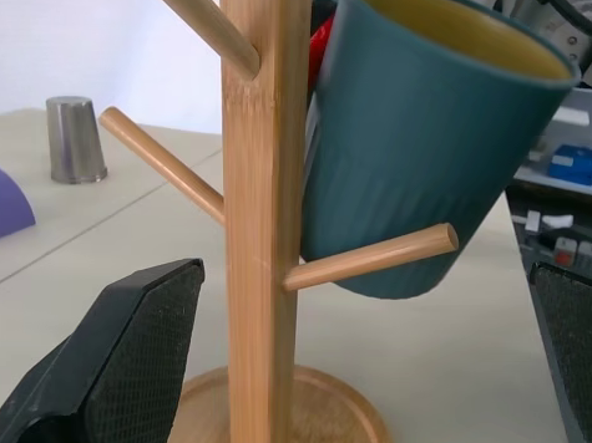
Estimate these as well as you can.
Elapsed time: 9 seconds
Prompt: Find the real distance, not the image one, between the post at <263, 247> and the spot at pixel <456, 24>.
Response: About 10.9 cm apart.

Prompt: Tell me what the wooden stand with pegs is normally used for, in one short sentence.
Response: It is normally used for hanging mugs or cups.

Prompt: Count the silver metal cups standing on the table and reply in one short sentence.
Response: There is one silver metal cup on the table.

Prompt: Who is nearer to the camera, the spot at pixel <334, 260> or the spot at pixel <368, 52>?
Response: The spot at pixel <368, 52> is closer to the camera.

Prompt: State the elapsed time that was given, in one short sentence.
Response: The elapsed time is 9 seconds.

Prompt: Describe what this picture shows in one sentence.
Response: A teal mug with a yellow inside hangs on a wooden mug stand on a light tabletop, with a silver metal cup behind it and dark gripper fingers at the edges.

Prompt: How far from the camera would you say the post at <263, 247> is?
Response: It's about 17.0 cm away.

